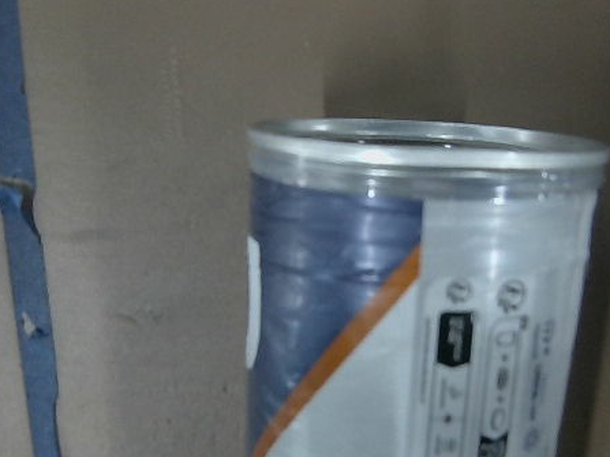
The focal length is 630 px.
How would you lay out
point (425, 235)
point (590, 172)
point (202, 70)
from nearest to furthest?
1. point (425, 235)
2. point (590, 172)
3. point (202, 70)

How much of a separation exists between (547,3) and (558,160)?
0.048m

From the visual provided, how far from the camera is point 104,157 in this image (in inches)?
7.04

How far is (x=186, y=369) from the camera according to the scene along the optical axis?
191 mm

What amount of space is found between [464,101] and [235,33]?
0.208 ft

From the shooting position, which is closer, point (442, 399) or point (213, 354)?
point (442, 399)

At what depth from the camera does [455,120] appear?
0.171 m

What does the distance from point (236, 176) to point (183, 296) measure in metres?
0.039

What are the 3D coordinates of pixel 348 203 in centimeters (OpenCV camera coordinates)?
(0.7, -0.4, 10.6)

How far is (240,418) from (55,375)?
0.056m

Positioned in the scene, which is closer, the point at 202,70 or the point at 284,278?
the point at 284,278

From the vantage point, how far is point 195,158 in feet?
0.582

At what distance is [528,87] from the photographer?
6.59 inches

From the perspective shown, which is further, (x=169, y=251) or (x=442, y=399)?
(x=169, y=251)

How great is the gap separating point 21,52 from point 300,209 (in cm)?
10.6

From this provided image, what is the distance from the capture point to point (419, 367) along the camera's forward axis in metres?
0.109

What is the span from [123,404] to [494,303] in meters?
0.131

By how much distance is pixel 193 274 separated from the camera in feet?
0.606

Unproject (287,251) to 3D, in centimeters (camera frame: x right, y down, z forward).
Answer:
(-0.3, 0.4, 11.6)

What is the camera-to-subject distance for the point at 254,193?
0.124 m

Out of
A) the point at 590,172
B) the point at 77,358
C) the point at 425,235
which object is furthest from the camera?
the point at 77,358

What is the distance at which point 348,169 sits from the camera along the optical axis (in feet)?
0.344

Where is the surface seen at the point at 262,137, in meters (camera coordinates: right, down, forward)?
(-0.011, -0.023, 0.164)
